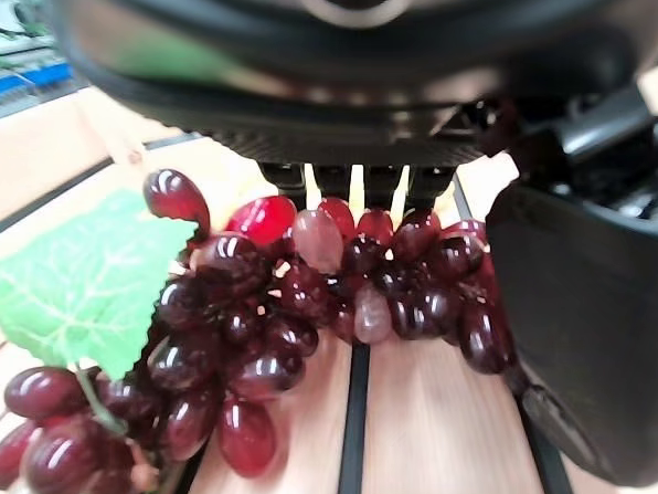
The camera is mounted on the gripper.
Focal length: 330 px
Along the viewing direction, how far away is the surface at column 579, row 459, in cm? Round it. 8 cm.
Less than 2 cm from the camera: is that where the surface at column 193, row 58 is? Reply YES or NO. NO.
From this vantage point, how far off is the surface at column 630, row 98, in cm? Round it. 5 cm.
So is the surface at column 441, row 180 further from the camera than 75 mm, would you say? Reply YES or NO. YES.
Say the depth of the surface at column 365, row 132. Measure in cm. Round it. 6 cm.
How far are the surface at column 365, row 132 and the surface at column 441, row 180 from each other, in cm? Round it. 6 cm.
